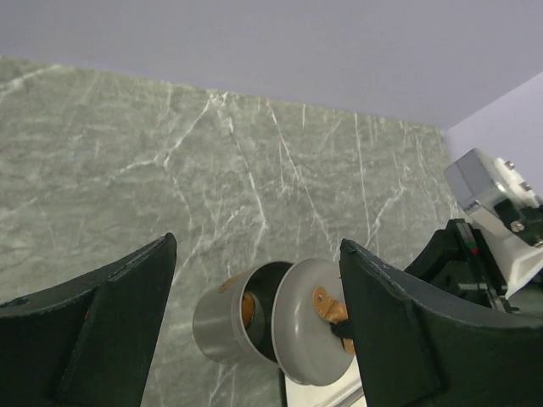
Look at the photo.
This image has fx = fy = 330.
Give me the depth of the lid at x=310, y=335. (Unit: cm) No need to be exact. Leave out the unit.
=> 26
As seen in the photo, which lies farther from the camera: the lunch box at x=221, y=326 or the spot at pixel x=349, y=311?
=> lunch box at x=221, y=326
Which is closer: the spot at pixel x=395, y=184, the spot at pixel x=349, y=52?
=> spot at pixel x=349, y=52
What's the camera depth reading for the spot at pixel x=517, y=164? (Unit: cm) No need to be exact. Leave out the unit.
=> 83
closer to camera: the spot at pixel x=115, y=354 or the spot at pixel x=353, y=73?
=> spot at pixel x=115, y=354
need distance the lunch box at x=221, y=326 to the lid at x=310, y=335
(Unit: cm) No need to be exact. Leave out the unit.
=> 12
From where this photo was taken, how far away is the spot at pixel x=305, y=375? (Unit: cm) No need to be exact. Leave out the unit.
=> 26
